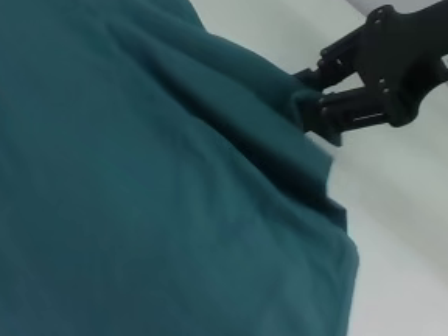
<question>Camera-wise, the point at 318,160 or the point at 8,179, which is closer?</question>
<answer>Going with the point at 8,179.</answer>
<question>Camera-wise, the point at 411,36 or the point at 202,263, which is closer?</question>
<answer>Going with the point at 202,263.</answer>
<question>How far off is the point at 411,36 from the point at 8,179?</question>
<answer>238 millimeters</answer>
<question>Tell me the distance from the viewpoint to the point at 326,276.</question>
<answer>About 478 millimeters.</answer>
